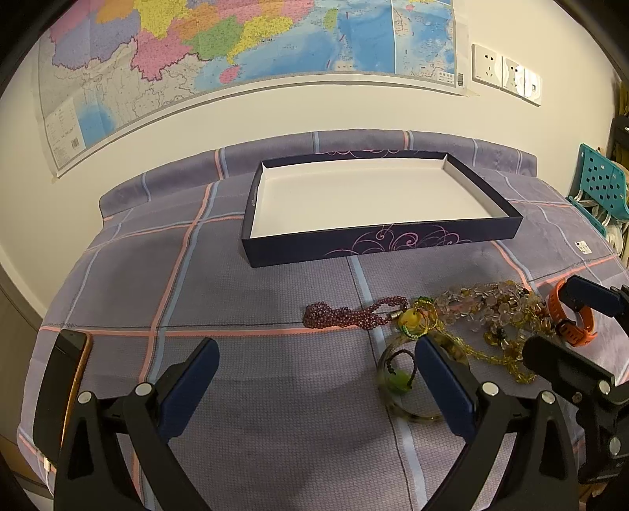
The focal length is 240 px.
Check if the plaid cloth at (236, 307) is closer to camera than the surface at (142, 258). Yes.
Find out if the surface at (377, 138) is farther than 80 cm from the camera No.
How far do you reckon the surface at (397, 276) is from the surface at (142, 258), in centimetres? Straight line: 27.7 cm.
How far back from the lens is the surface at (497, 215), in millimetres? Roughly 235 mm from the viewpoint.
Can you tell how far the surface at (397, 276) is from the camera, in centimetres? Around 19.2 cm.
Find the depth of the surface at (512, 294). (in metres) Roughly 0.150 m.
